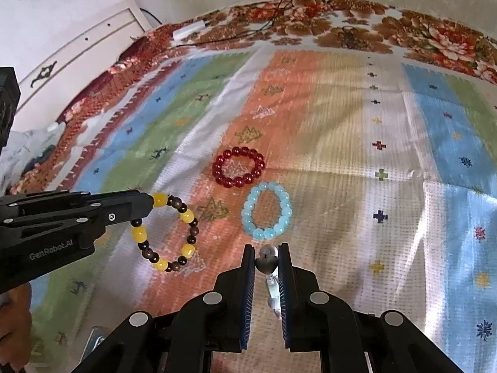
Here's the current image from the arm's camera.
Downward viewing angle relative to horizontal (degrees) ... 50
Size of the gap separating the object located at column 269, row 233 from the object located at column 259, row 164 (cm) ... 1.1
